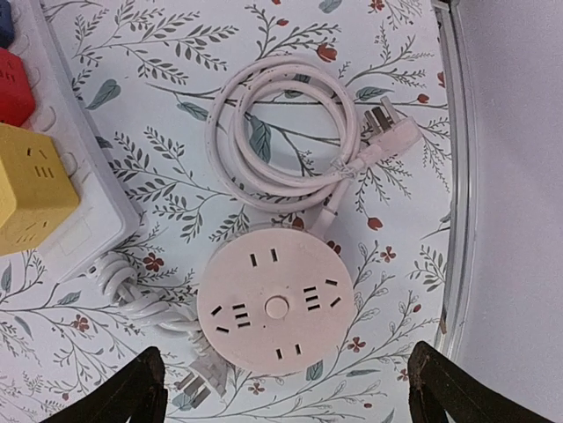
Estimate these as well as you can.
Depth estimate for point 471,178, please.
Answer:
It's roughly 26.7 centimeters from the lens.
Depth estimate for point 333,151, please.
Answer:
It's roughly 21.0 centimeters from the lens.
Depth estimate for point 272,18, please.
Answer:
It's roughly 20.2 centimeters from the lens.
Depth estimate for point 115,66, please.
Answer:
It's roughly 19.1 centimeters from the lens.
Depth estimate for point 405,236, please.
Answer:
It's roughly 21.7 centimeters from the lens.
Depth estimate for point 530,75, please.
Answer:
It's roughly 18.6 centimeters from the lens.
